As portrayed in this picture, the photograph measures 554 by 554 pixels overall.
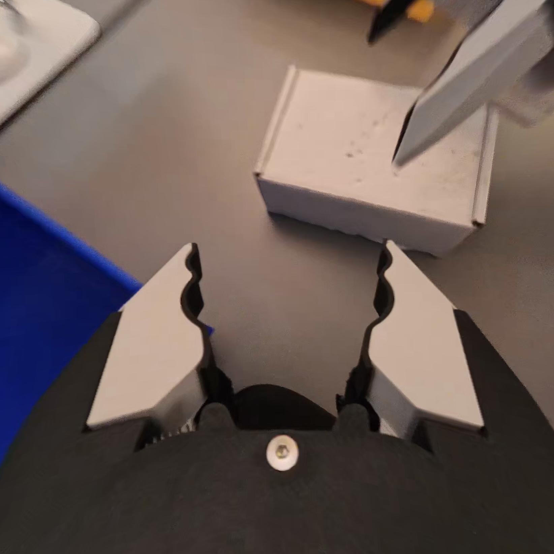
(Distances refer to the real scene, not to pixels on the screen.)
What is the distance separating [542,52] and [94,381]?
0.176m

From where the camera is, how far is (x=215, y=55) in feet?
0.975

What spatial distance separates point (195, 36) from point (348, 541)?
429mm

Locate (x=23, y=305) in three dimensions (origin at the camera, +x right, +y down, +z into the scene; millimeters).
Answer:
(-215, 23, 247)

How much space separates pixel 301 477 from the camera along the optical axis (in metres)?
0.049

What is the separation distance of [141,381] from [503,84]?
159mm

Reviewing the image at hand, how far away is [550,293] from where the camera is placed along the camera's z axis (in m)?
0.197

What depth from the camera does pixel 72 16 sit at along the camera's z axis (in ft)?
1.095

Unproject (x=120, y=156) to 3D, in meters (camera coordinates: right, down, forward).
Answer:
(-0.157, -0.124, 0.278)

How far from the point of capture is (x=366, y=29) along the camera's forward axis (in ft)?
0.926

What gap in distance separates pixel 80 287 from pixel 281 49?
31.8cm

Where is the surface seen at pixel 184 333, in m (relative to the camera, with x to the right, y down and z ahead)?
(-0.026, 0.016, 0.082)

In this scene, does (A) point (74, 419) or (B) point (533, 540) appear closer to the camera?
(B) point (533, 540)

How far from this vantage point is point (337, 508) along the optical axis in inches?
1.77

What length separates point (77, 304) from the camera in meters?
0.242

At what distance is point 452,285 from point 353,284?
77mm

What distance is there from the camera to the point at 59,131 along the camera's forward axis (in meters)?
0.295

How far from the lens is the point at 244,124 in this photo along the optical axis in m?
0.270

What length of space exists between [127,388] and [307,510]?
4.8 cm
